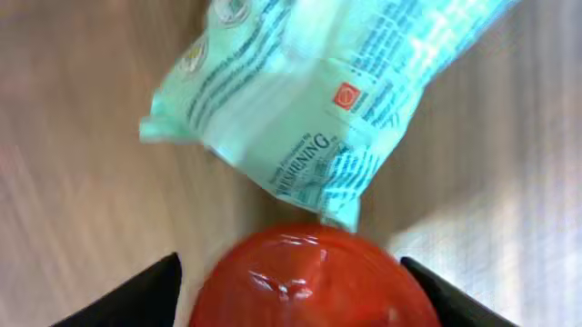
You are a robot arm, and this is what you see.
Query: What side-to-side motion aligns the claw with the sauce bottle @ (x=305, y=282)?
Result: right 0.5 centimetres
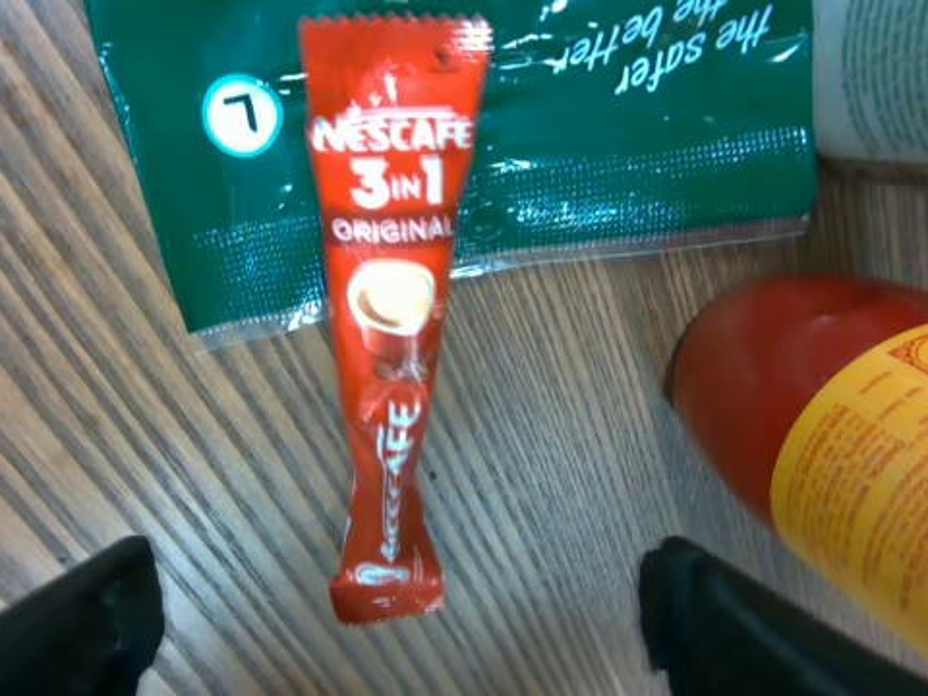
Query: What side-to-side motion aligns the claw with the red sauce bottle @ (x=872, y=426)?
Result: right 8.2 centimetres
